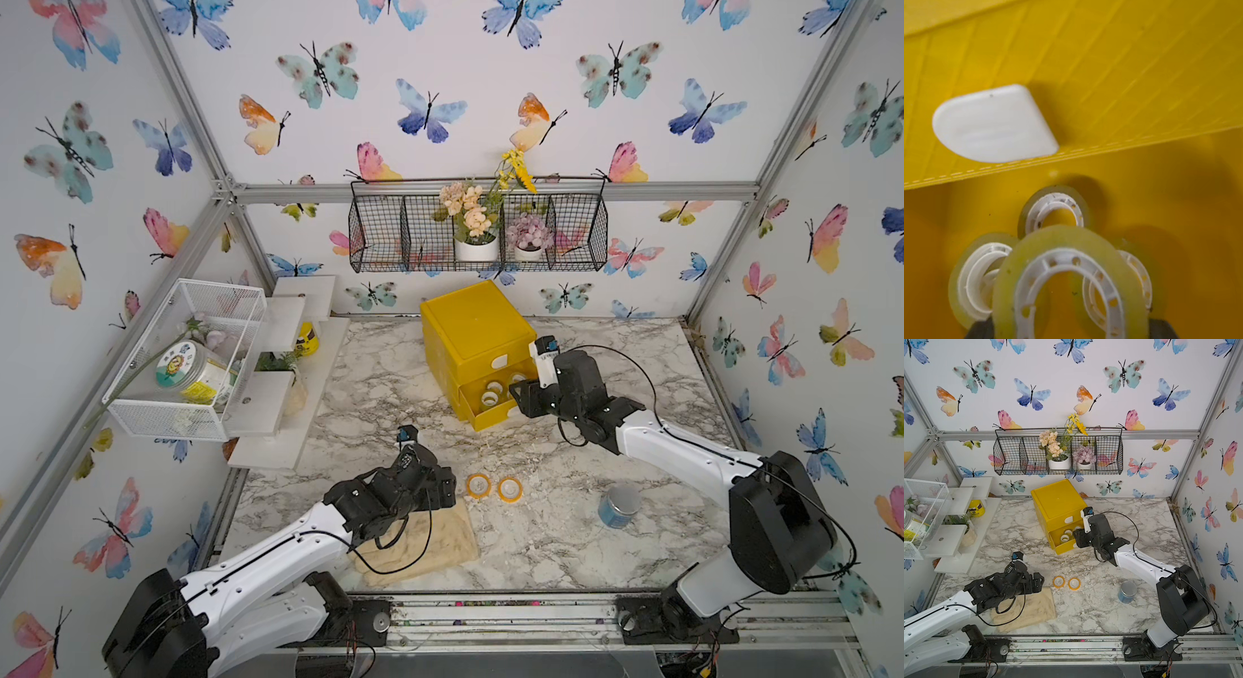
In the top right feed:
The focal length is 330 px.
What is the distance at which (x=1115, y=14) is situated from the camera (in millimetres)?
79

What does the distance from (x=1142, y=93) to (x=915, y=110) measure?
7.3cm

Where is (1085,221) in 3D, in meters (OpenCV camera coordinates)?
(0.006, 0.027, 0.185)

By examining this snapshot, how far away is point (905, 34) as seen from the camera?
0.079 meters

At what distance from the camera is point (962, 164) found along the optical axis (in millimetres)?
132

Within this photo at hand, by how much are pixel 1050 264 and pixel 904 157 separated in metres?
0.072

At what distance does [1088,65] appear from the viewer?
0.303ft

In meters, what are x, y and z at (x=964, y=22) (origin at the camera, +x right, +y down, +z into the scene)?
(-0.027, -0.033, 0.077)

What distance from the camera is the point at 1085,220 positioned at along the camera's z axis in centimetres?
18.6

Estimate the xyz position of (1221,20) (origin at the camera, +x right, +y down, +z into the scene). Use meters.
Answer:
(0.037, -0.035, 0.083)

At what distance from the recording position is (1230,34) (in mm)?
86

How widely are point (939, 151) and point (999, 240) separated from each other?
2.52 inches

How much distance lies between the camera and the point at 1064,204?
0.189 meters

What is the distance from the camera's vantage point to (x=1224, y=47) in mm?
90

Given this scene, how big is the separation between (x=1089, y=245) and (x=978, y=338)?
3.7 centimetres

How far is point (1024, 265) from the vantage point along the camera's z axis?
9.3 cm

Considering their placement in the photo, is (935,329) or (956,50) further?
(935,329)

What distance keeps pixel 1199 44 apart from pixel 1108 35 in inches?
0.99

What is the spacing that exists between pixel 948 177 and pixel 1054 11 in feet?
0.295
